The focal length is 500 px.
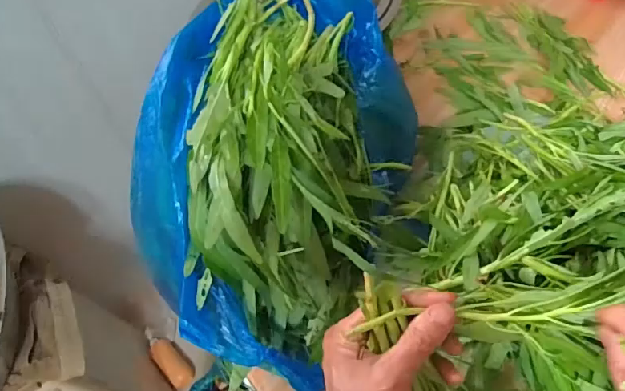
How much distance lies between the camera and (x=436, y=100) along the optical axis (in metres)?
0.61

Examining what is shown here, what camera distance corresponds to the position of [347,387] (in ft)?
1.01

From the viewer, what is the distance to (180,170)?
1.434 ft

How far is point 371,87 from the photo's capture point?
18.52 inches

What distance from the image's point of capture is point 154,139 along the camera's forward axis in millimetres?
448

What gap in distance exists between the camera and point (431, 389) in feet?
1.03
